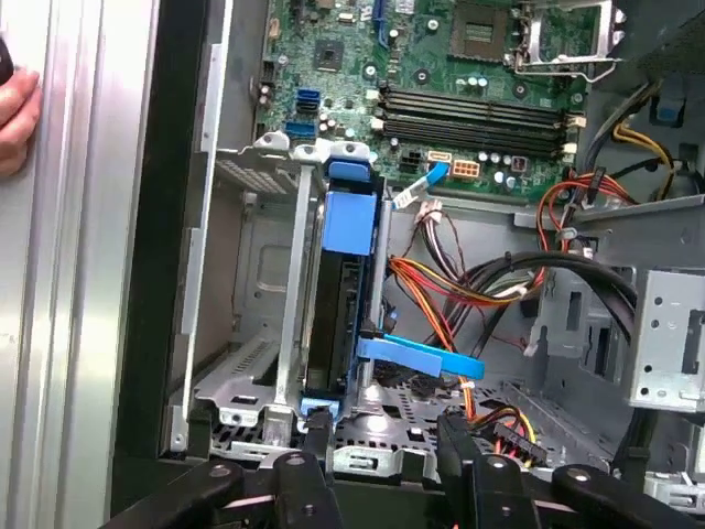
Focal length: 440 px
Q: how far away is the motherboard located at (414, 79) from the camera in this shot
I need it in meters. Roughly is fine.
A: 0.33
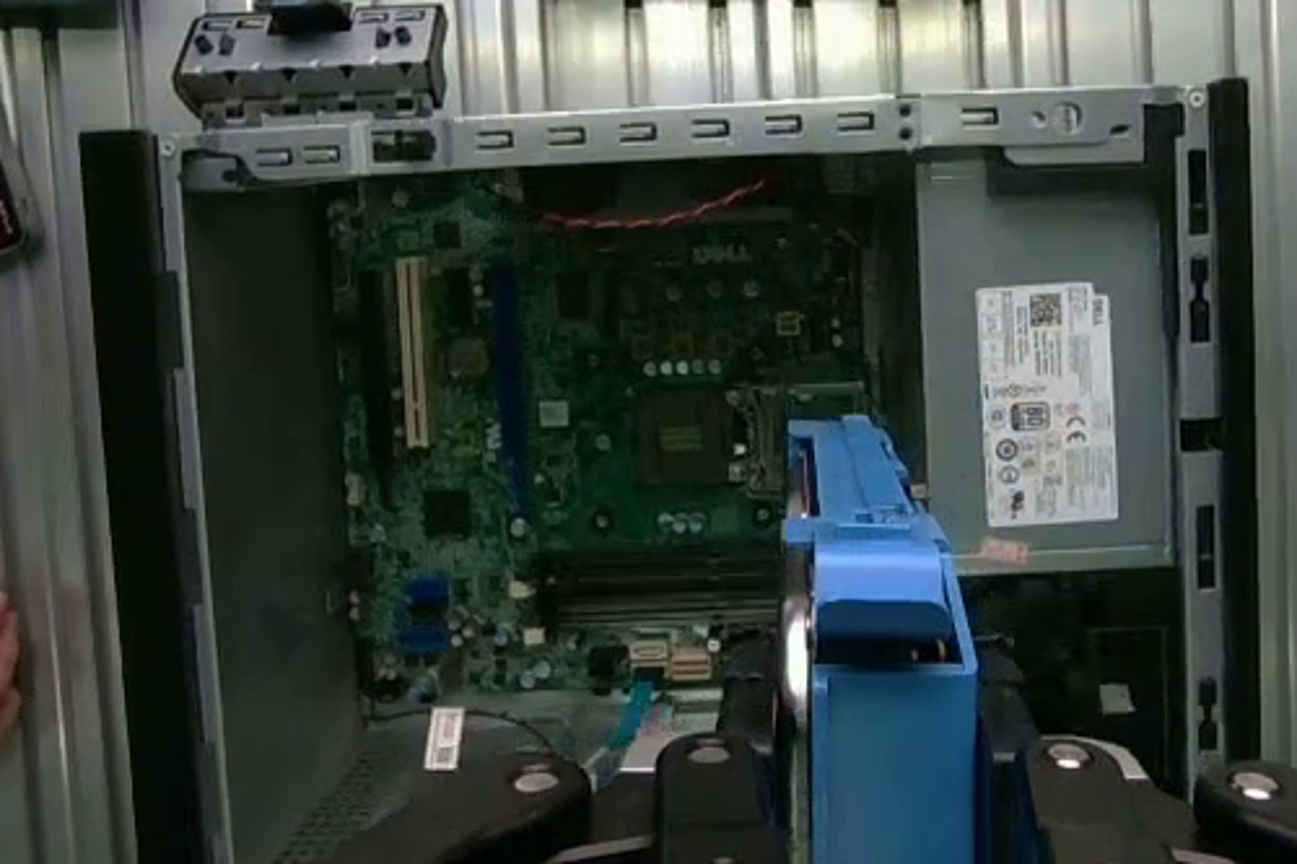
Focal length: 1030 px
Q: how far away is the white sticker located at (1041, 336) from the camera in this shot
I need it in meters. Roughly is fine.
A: 0.33
